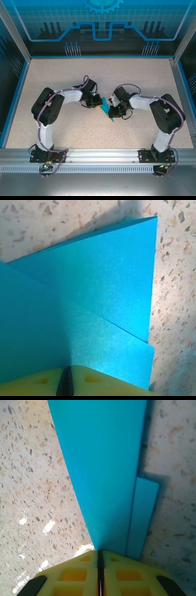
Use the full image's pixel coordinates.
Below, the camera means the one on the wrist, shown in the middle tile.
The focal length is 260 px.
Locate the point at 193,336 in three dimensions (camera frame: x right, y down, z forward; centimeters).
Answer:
(5.3, 2.2, 15.6)

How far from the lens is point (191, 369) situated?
17.6cm

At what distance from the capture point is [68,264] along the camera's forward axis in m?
0.073

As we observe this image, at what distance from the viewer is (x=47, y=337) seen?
0.257ft

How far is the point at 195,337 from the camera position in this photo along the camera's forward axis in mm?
159

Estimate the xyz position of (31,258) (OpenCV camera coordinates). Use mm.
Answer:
(-17, -10, 64)

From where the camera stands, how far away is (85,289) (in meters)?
0.082

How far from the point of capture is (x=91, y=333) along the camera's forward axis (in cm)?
9.1

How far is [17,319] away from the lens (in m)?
0.069

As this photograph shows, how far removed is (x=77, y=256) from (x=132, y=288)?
30mm

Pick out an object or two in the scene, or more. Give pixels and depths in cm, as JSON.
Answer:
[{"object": "plane", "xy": [47, 302], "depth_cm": 7.3}]

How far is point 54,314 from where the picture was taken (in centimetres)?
7.7

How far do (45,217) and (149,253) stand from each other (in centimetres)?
4.3

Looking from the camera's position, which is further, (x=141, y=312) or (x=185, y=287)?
(x=185, y=287)

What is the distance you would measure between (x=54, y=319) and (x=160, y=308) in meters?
0.058

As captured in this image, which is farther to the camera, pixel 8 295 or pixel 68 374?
pixel 68 374

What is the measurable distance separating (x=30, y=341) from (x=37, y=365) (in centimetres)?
1.0

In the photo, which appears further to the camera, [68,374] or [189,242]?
[189,242]
